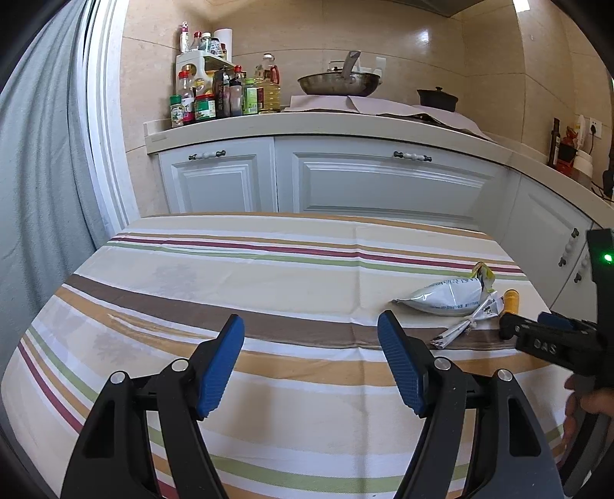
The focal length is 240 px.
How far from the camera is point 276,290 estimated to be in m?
0.252

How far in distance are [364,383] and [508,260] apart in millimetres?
346

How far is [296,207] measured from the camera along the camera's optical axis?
713mm

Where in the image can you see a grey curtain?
[42, 192]

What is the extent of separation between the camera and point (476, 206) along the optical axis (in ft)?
2.193

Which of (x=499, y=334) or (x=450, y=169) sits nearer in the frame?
(x=499, y=334)

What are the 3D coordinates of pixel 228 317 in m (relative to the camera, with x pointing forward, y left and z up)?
(0.218, 0.082, -0.059)

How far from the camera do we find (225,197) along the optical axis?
2.223ft

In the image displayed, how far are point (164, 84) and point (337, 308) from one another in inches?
35.81

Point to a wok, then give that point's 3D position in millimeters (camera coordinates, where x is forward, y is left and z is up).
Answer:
(337,82), at (626, -91, 586)

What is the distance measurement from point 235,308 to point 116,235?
37.2 centimetres

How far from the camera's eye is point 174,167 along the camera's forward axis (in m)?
0.612

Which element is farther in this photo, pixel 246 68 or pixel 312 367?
pixel 246 68

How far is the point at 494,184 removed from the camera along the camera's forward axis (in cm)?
61.1

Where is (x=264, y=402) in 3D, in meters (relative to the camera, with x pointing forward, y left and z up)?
(0.149, 0.034, -0.107)

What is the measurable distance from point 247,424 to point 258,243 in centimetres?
24.6

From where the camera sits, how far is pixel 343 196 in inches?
26.92

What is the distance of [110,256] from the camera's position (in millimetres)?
306

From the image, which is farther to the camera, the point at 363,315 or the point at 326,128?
the point at 326,128
